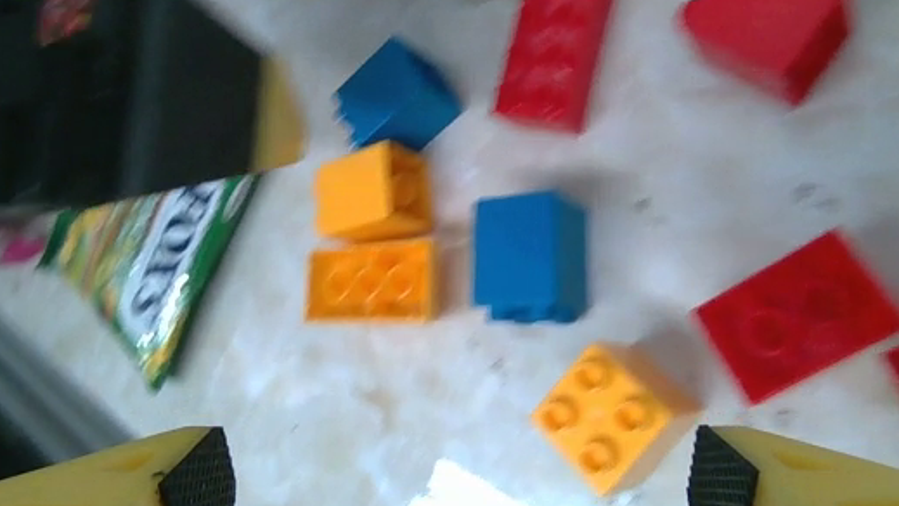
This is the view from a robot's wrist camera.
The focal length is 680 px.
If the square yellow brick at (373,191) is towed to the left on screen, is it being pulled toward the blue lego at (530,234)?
no
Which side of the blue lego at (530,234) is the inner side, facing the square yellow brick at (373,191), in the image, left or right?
left
